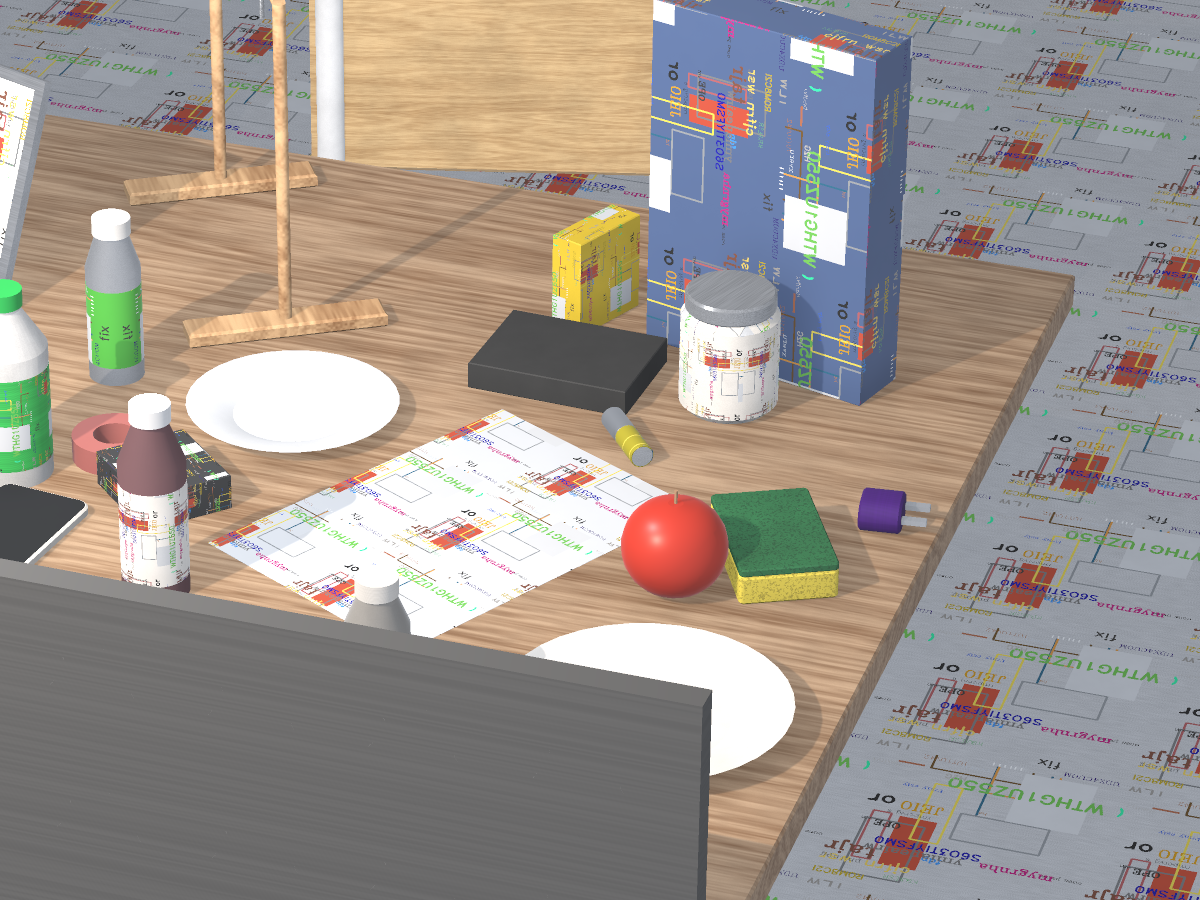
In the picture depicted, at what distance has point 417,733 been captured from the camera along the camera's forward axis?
2803 millimetres

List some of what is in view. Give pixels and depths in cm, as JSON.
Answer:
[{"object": "jar", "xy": [729, 347], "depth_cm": 349.5}]

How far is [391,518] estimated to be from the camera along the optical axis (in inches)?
133.86

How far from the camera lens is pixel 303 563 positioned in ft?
10.96

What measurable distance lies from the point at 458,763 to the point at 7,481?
0.73 metres

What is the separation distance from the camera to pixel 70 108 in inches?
238.63

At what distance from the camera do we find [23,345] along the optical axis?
3383mm

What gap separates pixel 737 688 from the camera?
3185 mm

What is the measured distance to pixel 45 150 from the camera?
394.0 cm

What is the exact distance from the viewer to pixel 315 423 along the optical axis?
138.46 inches

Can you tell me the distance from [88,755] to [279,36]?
0.82 m

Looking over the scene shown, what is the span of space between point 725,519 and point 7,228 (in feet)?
2.22

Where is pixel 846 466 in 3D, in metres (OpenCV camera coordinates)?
(0.186, 0.012, 3.479)

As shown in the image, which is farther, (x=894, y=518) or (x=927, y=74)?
(x=927, y=74)

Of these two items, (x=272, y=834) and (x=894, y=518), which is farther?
(x=894, y=518)

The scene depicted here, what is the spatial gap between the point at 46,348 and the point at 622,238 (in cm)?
50.5

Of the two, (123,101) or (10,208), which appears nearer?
(10,208)

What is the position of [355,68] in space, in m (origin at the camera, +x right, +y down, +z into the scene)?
(-0.246, -0.383, 4.627)
